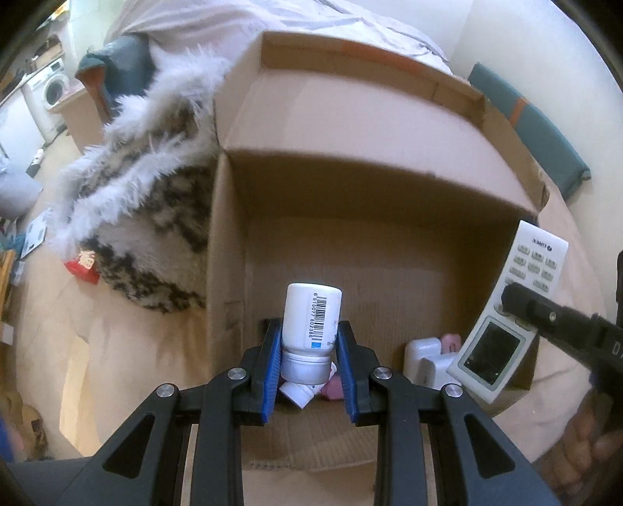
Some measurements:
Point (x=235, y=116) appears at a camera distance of 0.129 m.
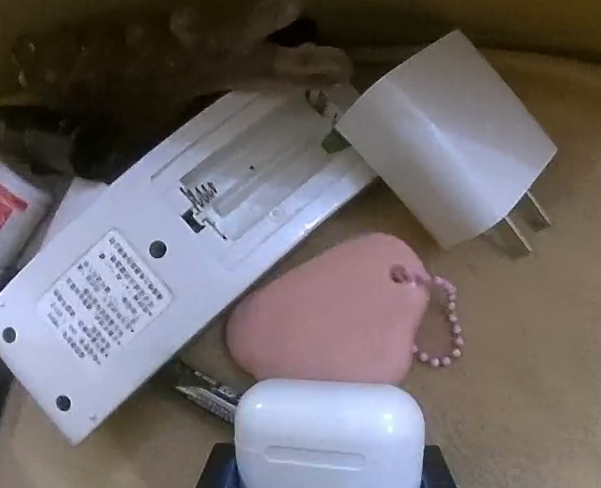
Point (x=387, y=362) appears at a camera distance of 0.109 m.
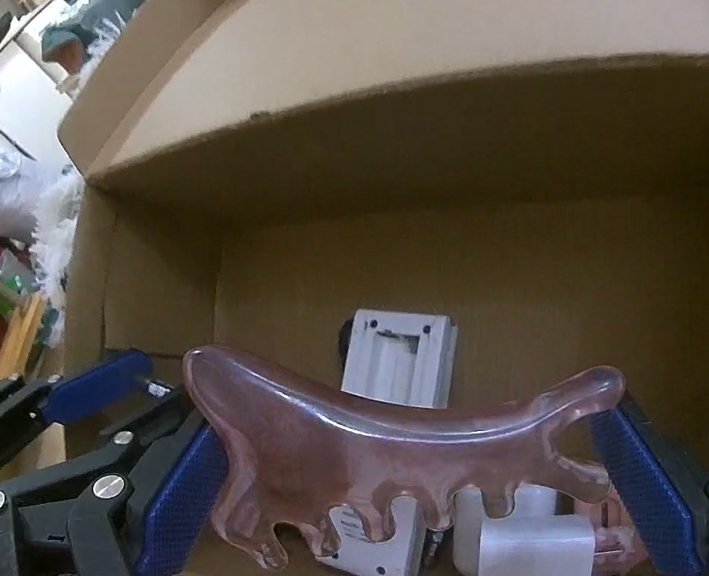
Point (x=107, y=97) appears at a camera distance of 0.210 m.
